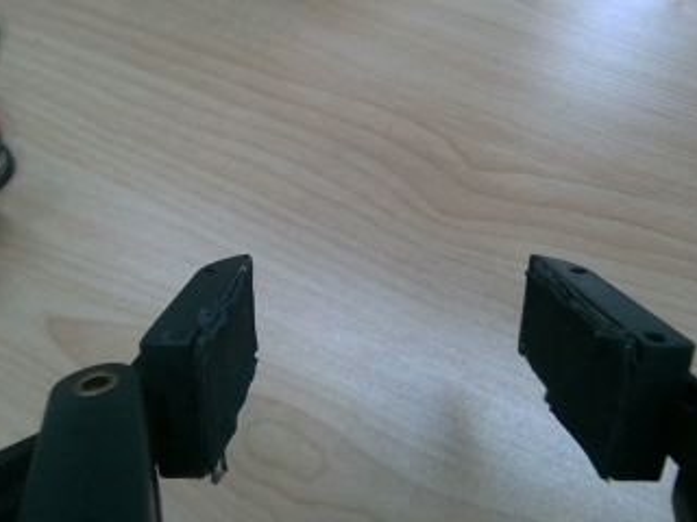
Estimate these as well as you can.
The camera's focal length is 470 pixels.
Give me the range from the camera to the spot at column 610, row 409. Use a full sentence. The photo places the spot at column 610, row 409 at a depth of 7.1 cm.
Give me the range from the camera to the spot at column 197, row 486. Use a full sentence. The photo places the spot at column 197, row 486 at a depth of 13.2 cm.
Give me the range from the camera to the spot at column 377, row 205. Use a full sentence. The photo places the spot at column 377, row 205 at a depth of 17.6 cm.
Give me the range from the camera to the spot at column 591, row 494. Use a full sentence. The photo places the spot at column 591, row 494 at a depth of 13.0 cm.
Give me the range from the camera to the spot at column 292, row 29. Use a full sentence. The photo places the spot at column 292, row 29 at a depth of 22.2 cm.
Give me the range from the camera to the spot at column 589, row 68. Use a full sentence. The photo places the spot at column 589, row 68 at a depth of 20.8 cm.
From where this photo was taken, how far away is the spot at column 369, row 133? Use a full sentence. The depth of the spot at column 369, row 133 is 19.2 cm.
